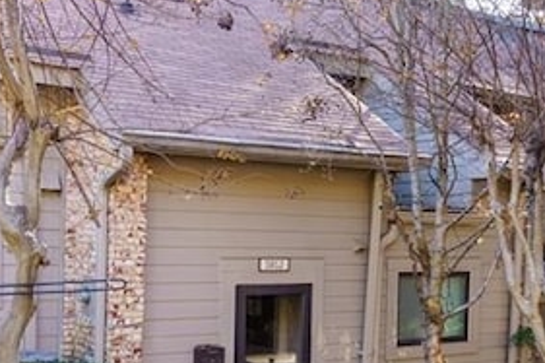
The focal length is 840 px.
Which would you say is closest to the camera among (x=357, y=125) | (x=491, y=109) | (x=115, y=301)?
(x=491, y=109)

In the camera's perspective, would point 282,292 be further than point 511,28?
Yes

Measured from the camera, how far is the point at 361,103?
30.7 feet

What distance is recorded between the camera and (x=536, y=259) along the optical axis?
5388 mm

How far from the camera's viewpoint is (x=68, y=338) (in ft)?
26.4

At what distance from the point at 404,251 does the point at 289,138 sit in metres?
2.29

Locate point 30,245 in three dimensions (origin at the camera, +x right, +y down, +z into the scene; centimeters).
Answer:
(-105, 28, 373)

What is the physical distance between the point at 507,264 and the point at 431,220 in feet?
14.3

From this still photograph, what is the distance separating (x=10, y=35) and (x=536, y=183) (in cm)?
346

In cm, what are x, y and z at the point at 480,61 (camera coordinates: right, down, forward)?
(162, -93, 653)

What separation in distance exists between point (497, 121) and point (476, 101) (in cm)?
22

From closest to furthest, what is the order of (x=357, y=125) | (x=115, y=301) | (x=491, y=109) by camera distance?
(x=491, y=109)
(x=115, y=301)
(x=357, y=125)

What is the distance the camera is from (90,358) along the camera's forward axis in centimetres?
765

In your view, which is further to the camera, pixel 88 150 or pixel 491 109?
pixel 88 150

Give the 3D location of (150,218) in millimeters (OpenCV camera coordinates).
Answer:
(-1121, 345, 7846)

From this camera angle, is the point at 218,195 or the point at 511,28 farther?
the point at 218,195

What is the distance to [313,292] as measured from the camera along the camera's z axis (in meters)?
8.88

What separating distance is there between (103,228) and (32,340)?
5.00 ft

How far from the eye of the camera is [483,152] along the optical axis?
6392 millimetres

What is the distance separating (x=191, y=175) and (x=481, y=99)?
3.02 m

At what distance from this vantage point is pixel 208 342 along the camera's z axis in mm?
8181

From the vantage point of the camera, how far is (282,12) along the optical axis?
1012 cm

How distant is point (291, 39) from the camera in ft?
27.4
